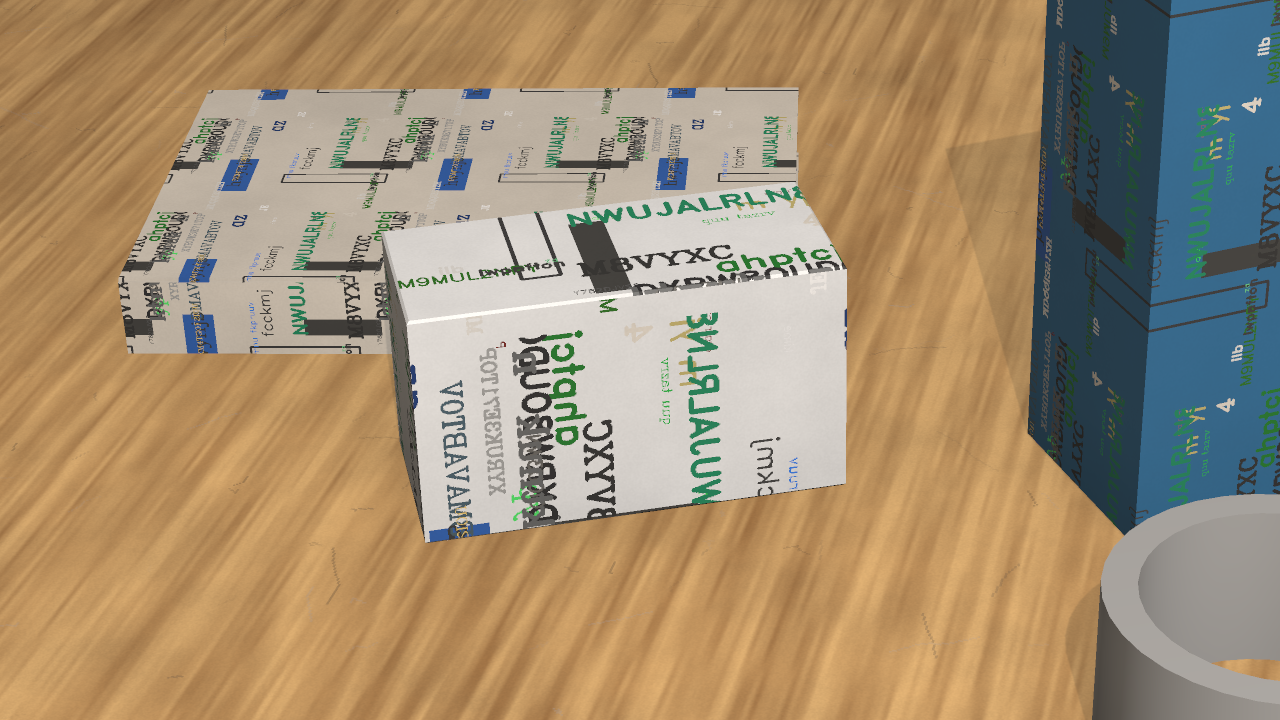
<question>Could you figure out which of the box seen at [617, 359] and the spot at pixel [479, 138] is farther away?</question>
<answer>spot at pixel [479, 138]</answer>
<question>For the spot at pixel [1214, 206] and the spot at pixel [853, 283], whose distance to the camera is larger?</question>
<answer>spot at pixel [853, 283]</answer>
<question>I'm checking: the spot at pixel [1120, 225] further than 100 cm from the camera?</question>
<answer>no</answer>
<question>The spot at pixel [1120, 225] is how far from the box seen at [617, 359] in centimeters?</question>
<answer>15.0</answer>
